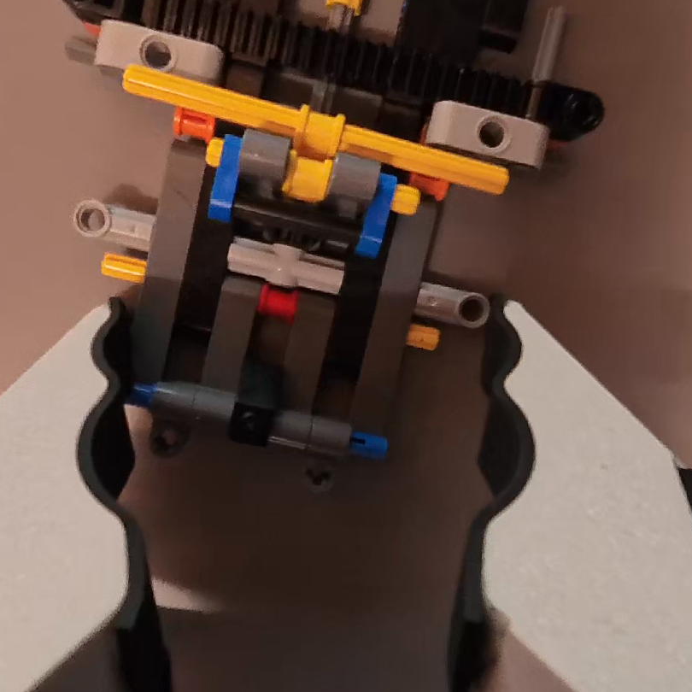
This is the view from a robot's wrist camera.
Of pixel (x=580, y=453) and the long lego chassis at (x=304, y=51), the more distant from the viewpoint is the long lego chassis at (x=304, y=51).
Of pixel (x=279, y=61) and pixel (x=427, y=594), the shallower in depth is pixel (x=279, y=61).
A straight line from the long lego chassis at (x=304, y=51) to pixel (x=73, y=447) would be 8.6 centimetres long.
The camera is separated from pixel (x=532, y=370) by 11.0 centimetres.
